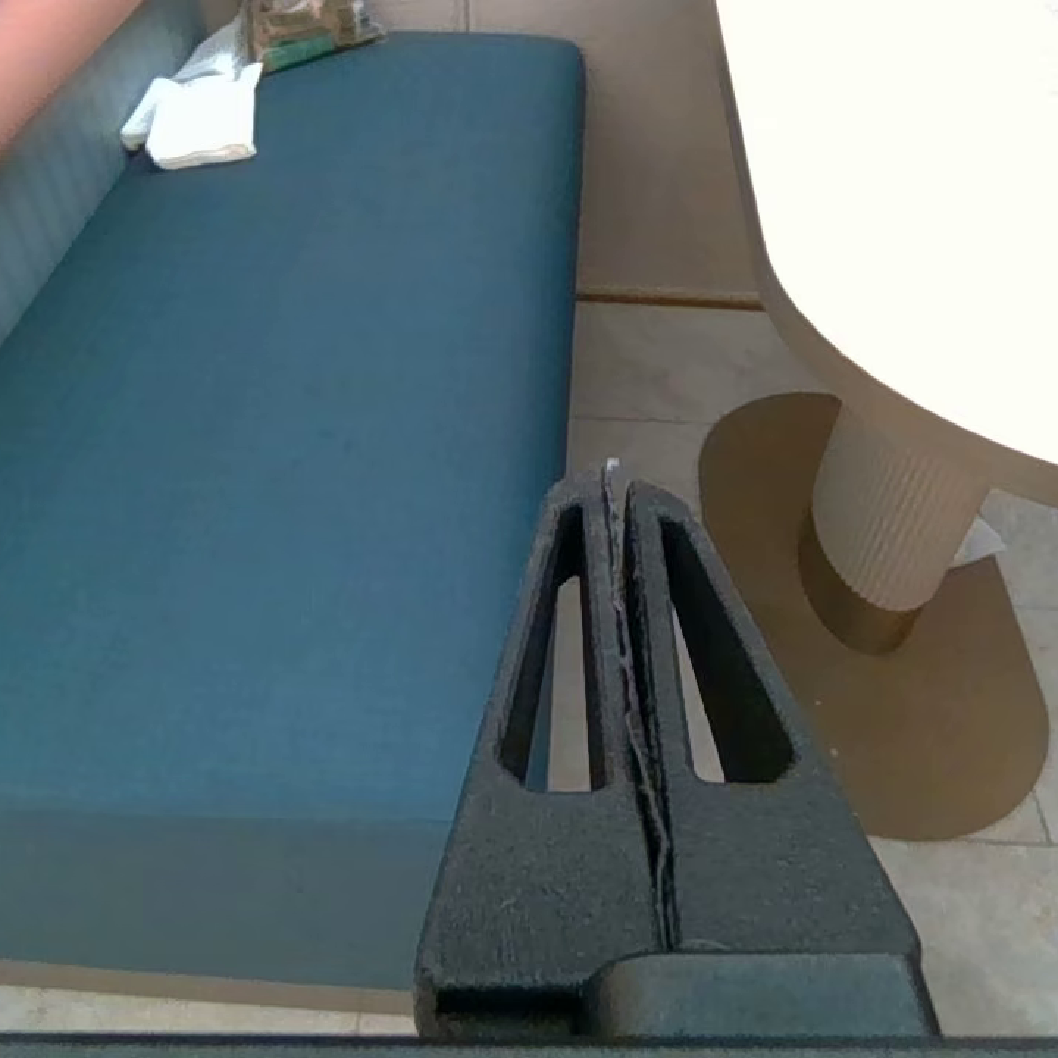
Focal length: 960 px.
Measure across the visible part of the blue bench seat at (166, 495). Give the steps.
True size ~ 108.4 cm
Opposite edges: (26, 982), (290, 71)
Size in the image = sqrt((290 - 26)**2 + (982 - 71)**2) = 948 px
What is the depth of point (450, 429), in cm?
79.8
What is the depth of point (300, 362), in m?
0.861
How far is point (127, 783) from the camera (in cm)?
59.2
